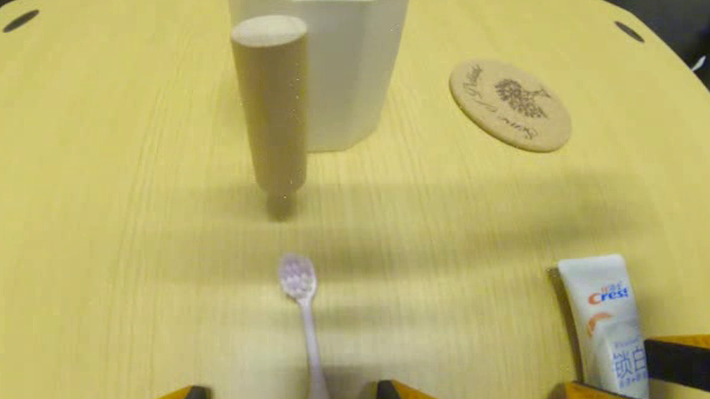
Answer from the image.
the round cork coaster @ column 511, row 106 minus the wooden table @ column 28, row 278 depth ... 99 millimetres
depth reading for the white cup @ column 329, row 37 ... 136 millimetres
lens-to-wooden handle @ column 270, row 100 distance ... 112 millimetres
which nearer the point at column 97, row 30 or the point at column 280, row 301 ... the point at column 280, row 301
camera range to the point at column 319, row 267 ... 170 millimetres
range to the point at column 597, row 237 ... 202 millimetres
